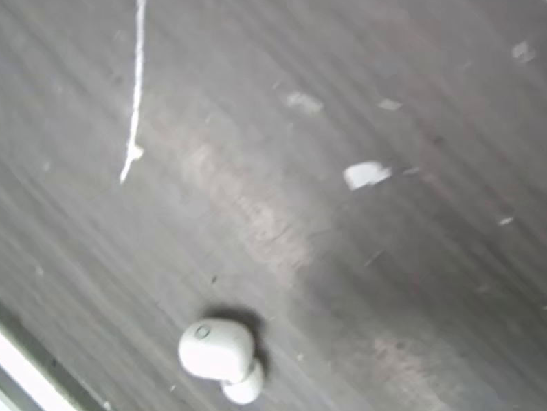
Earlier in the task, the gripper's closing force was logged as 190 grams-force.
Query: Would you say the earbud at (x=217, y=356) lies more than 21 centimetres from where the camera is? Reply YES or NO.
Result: NO
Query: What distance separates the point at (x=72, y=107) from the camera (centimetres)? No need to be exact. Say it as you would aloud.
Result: fifteen centimetres
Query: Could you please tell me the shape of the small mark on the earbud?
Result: A small ring or oval
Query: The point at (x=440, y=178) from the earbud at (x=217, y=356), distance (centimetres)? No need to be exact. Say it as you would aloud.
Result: eight centimetres
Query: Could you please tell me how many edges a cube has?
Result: A cube has twelve edges.
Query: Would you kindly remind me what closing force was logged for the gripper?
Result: 190 grams-force
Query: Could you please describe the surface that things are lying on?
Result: It is a worn, grey surface with a streaky, wood-like grain and some scuffed patches.
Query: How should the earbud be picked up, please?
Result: Gently, by its rounded body, without squeezing hard
